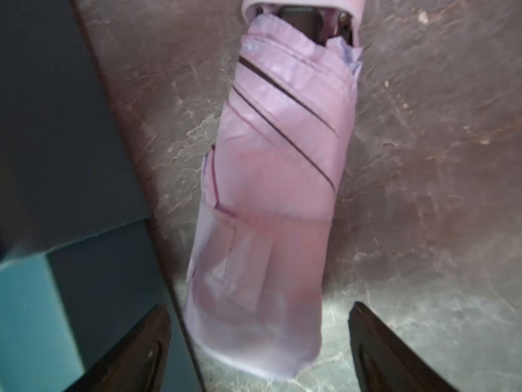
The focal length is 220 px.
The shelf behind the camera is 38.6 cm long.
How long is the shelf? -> 38.6 cm
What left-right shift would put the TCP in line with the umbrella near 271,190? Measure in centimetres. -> 0.6 to the right
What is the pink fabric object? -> It is a folded umbrella.
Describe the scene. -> A folded pink umbrella lies on a brownish-grey, marbled surface. Dark and teal box-like shapes are on the left, and two dark gripper fingers reach in from the bottom edge.
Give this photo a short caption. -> Folded umbrella below a robot's view
